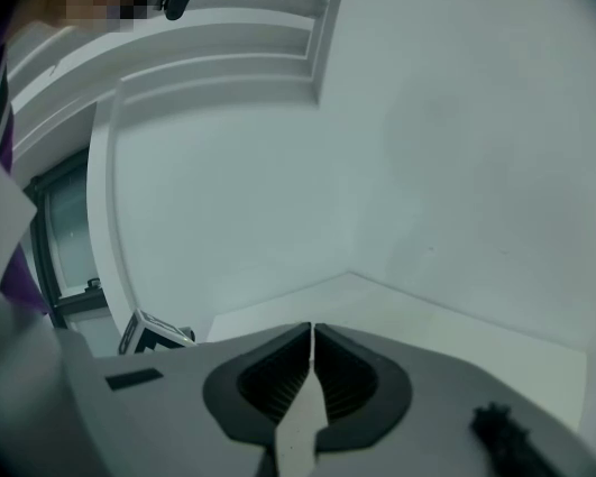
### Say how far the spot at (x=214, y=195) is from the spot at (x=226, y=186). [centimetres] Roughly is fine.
5 centimetres

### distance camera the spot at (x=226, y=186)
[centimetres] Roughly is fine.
61 centimetres

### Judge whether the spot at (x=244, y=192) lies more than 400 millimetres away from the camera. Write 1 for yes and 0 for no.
1

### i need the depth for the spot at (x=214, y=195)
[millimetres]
599 millimetres

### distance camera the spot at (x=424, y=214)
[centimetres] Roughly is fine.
36 centimetres

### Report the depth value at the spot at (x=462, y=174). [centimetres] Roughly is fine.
24 centimetres

